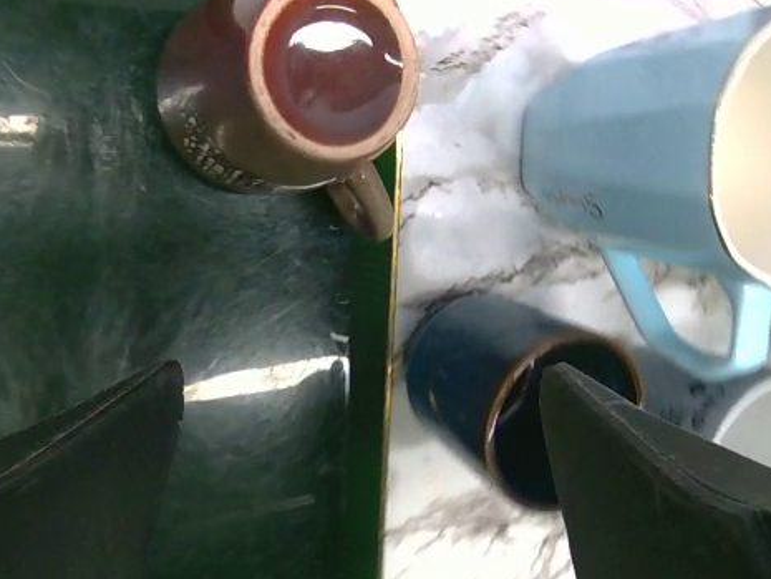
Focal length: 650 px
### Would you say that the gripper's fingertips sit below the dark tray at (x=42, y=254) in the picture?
Yes

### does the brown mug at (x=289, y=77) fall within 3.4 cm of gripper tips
No

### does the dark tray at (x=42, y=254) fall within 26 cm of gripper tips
Yes

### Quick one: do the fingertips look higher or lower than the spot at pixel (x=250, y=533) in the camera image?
Higher

